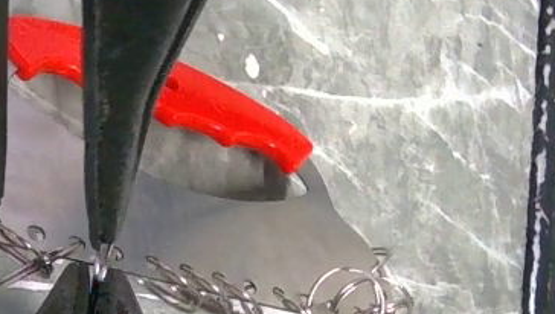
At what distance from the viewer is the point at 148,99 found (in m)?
0.094

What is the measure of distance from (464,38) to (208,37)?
115 millimetres

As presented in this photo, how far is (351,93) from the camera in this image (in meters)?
0.260

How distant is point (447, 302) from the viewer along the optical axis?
27.3cm

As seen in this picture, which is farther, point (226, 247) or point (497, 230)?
point (497, 230)

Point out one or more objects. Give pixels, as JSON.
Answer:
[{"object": "keyring", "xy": [200, 288]}]

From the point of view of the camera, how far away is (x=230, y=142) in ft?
0.737

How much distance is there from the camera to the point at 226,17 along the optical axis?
0.776ft

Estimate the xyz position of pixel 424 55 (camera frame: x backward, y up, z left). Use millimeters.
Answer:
(-281, 39, -55)

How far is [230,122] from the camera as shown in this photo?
0.219m

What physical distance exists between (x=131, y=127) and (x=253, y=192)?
0.137m

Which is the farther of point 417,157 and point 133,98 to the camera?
point 417,157

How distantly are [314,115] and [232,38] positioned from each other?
0.136 ft

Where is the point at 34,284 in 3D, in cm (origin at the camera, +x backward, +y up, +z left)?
(-19.0, -3.9, 7.4)

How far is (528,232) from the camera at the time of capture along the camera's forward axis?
299 mm

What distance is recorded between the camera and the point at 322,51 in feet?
0.839

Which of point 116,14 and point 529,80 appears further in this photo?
point 529,80

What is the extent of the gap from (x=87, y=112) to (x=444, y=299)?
20.7cm
